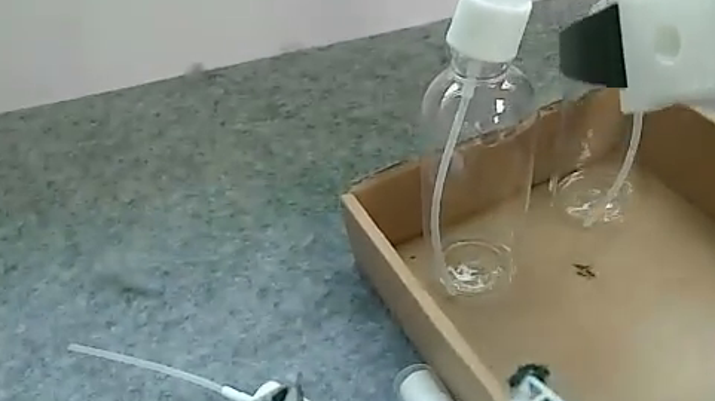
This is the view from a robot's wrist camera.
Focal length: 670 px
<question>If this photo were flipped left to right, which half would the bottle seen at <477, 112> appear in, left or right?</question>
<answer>Left</answer>
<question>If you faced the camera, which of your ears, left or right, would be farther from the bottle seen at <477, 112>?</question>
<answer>Right</answer>
